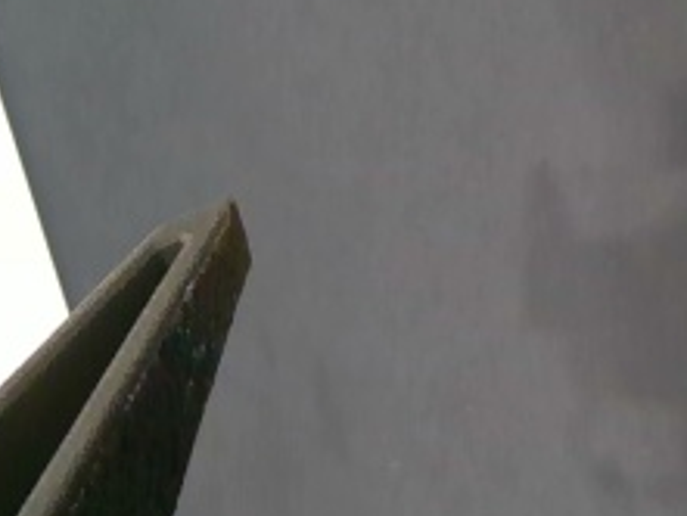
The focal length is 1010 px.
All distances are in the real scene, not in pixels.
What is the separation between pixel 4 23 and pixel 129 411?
306 millimetres

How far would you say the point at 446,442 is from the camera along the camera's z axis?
0.342 metres

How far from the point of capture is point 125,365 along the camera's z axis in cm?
9.8

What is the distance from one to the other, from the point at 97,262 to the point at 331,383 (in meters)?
0.094

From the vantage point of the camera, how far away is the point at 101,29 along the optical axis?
0.357m

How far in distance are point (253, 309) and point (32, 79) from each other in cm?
10.8

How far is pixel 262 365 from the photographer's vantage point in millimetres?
363

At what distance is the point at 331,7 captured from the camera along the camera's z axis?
325 mm

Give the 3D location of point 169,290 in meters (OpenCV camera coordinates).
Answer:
(-0.017, 0.003, 0.109)

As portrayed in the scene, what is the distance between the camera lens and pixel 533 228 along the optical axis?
1.031 feet

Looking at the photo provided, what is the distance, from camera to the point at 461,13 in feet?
1.013

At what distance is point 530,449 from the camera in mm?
331

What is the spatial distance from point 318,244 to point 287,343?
0.038 m

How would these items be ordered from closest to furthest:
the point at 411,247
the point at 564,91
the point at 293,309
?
1. the point at 564,91
2. the point at 411,247
3. the point at 293,309

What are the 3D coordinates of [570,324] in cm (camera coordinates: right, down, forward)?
(7.3, 2.1, 31.6)

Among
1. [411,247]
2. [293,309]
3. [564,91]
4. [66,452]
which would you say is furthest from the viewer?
[293,309]

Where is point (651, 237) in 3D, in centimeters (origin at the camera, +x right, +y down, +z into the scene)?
(9.5, -0.6, 30.0)

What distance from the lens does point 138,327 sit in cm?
10.4

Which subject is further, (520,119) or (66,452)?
(520,119)

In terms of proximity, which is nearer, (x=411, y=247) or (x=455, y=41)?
(x=455, y=41)

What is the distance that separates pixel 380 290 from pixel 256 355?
53 mm

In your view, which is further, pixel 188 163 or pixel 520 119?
pixel 188 163

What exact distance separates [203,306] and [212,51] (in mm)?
241
